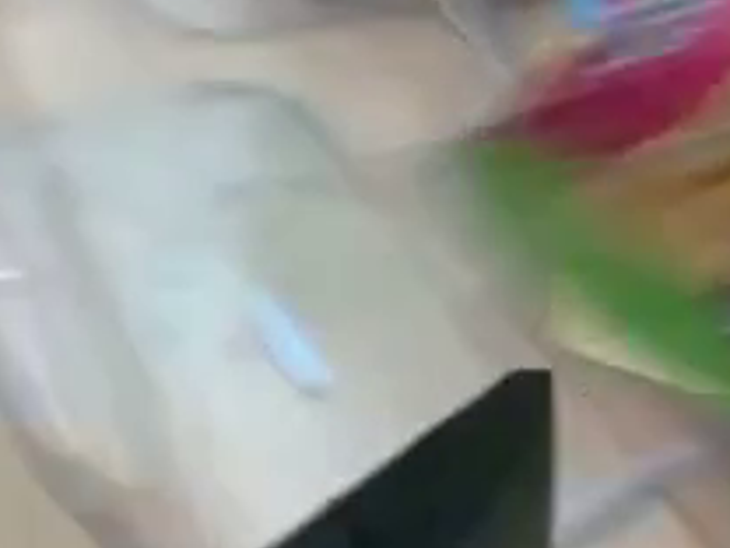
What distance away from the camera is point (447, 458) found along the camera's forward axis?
0.276 feet

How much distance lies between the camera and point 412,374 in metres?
0.370

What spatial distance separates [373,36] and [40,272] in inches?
6.99

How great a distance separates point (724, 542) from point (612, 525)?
37mm

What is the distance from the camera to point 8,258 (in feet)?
1.225

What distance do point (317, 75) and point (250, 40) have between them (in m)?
0.031

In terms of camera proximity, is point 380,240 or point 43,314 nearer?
point 43,314

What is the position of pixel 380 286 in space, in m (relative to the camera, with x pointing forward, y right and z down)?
(0.392, 0.007, 0.004)

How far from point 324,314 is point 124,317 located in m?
0.060

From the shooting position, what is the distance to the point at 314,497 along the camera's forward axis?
33.6cm

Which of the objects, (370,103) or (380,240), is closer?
(380,240)

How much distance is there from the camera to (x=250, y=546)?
1.060 ft

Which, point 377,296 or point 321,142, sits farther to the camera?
point 321,142

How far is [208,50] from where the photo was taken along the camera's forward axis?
454mm

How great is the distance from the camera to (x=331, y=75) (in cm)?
45.8

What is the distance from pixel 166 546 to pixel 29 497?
0.038m

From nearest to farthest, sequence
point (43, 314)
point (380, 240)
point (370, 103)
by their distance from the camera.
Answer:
point (43, 314)
point (380, 240)
point (370, 103)

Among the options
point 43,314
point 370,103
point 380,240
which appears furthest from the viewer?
point 370,103

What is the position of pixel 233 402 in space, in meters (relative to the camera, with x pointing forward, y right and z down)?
(0.353, -0.037, 0.037)

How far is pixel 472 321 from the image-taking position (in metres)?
0.388

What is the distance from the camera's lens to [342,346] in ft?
1.223

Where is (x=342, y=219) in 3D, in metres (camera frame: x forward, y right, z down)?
(0.409, -0.006, -0.020)

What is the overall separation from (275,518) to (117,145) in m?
0.152
